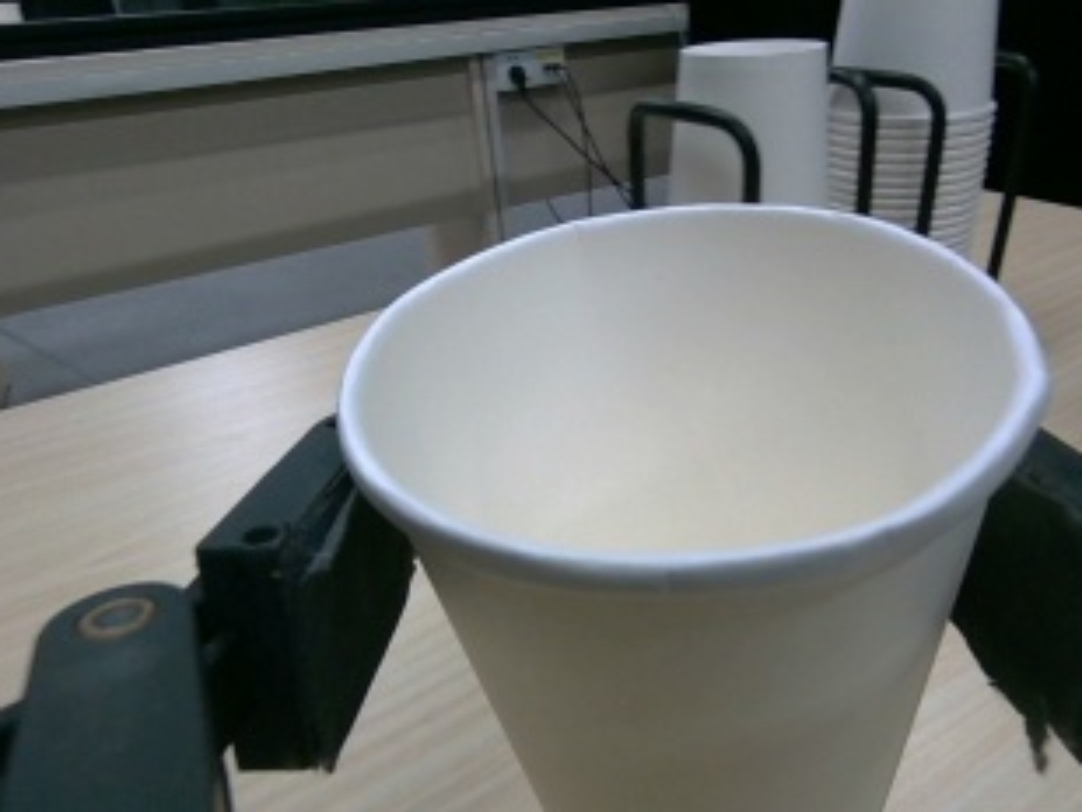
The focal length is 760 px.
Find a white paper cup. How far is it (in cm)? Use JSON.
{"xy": [691, 411], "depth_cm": 12.2}
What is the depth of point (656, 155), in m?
1.845
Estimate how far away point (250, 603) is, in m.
0.068
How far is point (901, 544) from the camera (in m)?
0.055
